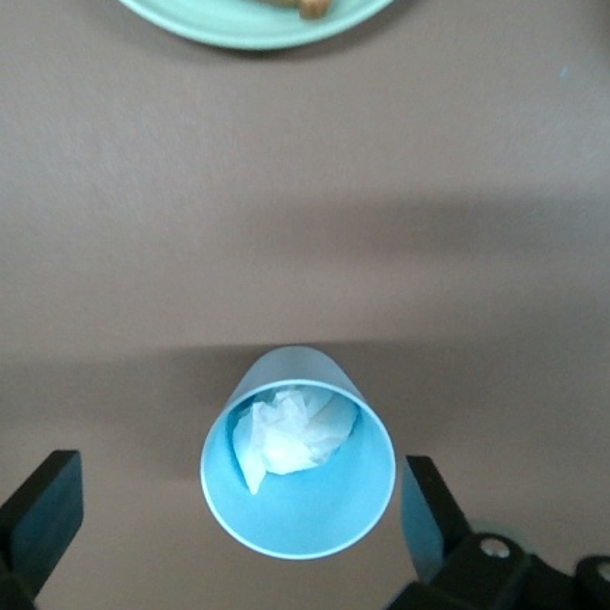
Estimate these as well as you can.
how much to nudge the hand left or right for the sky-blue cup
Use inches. right by 1.0 inches
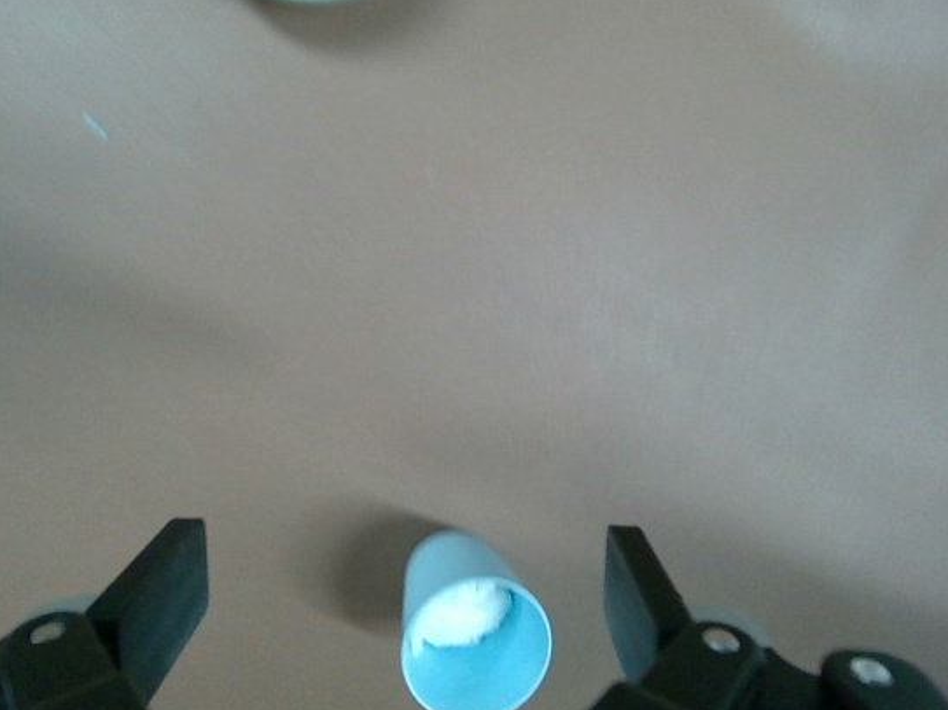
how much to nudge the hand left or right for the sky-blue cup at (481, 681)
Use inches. right by 1.0 inches
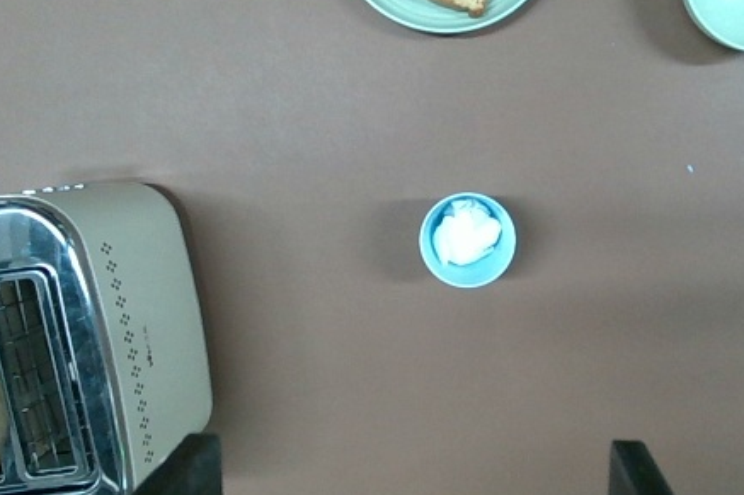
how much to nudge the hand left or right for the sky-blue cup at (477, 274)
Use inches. right by 1.0 inches
